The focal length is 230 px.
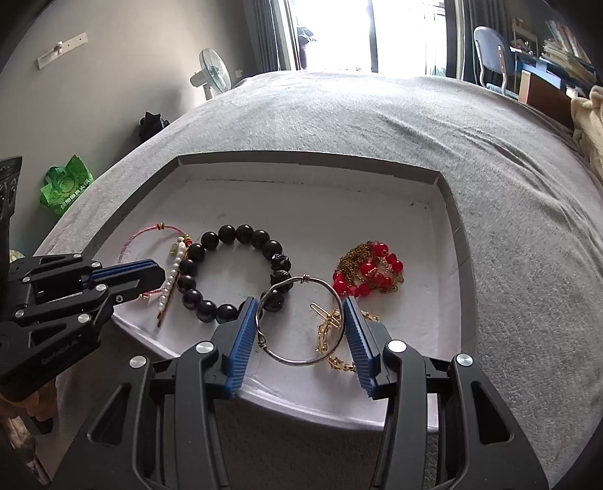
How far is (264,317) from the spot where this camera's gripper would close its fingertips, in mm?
26

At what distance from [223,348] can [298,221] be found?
0.429ft

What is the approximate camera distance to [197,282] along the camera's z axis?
0.162 m

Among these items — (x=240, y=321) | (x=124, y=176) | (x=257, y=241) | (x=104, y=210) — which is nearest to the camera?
(x=240, y=321)

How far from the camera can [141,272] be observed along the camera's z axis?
0.414ft

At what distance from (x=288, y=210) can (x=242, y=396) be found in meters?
0.157

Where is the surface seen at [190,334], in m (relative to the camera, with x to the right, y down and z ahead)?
(-0.071, 0.057, 0.133)

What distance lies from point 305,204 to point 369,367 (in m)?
0.157

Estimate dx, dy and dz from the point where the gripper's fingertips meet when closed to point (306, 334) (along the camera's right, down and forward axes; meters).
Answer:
(0.004, 0.015, 0.000)

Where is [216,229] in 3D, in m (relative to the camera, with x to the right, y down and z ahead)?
(-0.073, -0.016, 0.198)

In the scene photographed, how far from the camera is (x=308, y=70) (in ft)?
2.375

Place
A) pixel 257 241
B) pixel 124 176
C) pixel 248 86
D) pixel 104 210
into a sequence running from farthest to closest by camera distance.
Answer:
pixel 248 86, pixel 124 176, pixel 104 210, pixel 257 241

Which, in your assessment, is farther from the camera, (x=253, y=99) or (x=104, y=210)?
(x=253, y=99)

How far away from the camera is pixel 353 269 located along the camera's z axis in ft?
0.494

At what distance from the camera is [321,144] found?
0.938 feet

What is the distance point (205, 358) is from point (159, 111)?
5.815 feet

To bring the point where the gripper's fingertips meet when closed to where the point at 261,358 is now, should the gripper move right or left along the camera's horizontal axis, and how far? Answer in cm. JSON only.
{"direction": "left", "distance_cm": 2.3}

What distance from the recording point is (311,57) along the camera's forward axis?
6.838 feet

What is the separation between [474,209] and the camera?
0.177m

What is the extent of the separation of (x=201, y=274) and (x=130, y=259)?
0.090m

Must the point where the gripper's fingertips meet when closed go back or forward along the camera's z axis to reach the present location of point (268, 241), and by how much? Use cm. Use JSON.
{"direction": "forward", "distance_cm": 3.6}

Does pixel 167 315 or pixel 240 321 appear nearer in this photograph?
pixel 240 321

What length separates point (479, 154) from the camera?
0.793ft

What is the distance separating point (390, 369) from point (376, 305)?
0.070 m

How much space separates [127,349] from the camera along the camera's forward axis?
125 millimetres

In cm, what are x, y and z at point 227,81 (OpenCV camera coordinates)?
(-53.7, -124.7, 135.9)

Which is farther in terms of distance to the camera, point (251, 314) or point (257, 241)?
point (257, 241)
